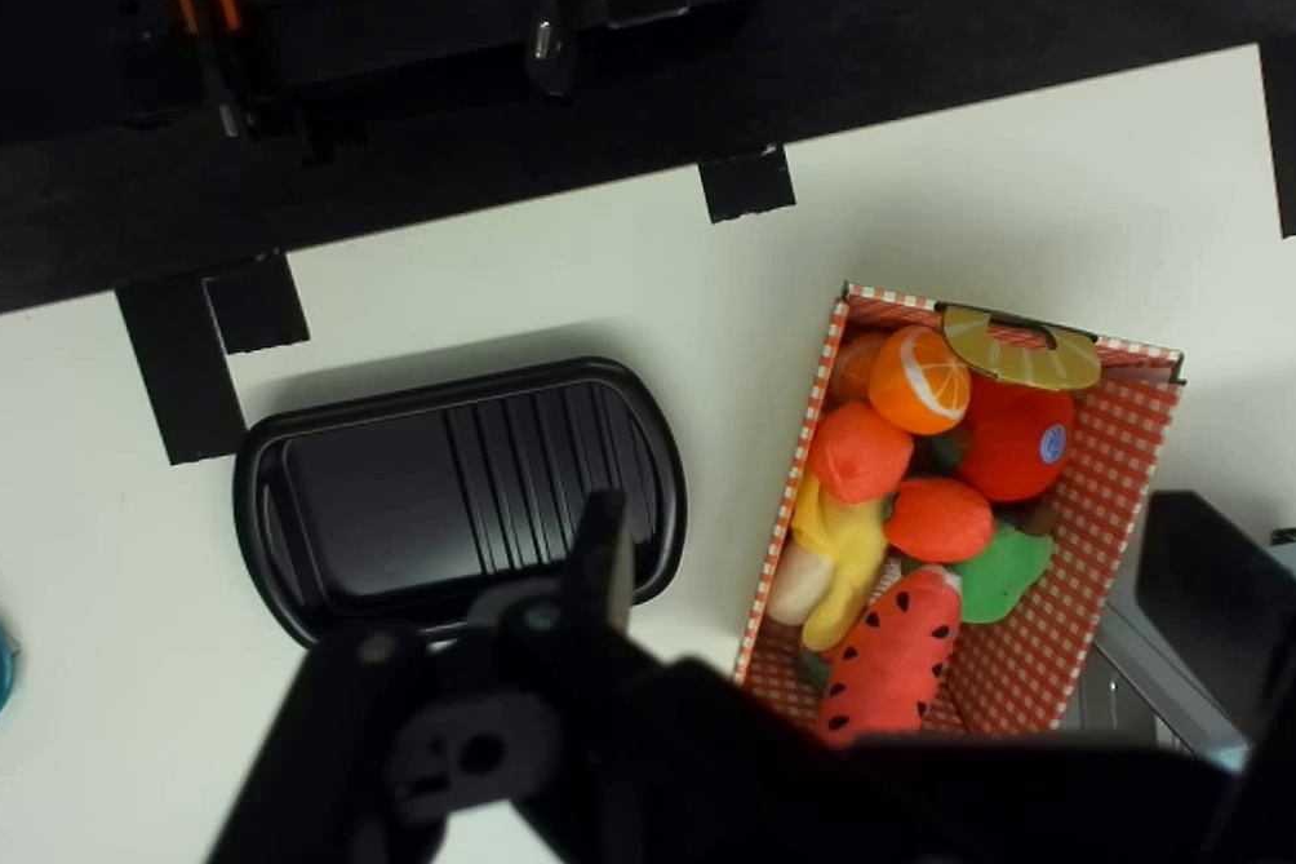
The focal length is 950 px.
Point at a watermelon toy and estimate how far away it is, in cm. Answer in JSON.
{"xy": [892, 655], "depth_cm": 50.3}
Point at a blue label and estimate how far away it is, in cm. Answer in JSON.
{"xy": [1052, 442], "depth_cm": 47.8}
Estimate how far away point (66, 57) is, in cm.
55.2
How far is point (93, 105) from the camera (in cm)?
56.0
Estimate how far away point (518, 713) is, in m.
0.11
